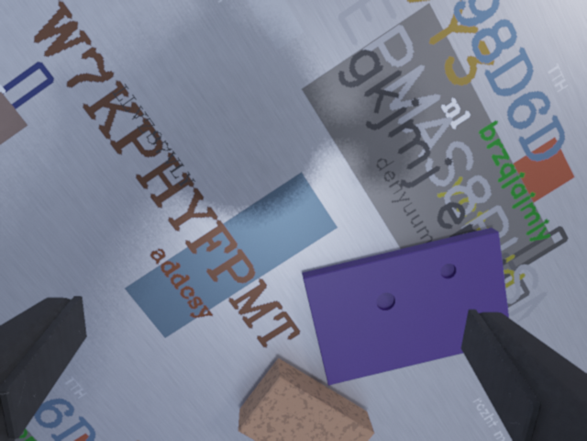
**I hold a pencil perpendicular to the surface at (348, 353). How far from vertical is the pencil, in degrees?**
0

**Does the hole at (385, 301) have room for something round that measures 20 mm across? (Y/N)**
N.

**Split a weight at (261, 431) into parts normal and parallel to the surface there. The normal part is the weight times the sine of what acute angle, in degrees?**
90

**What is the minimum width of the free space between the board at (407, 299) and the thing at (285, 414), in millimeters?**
4

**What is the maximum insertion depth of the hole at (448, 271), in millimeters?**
3

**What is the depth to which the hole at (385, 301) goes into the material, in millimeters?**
3

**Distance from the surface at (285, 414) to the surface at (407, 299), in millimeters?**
88

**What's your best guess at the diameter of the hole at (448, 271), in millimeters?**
9

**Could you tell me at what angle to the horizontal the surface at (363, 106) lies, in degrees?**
0

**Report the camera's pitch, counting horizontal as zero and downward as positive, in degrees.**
75

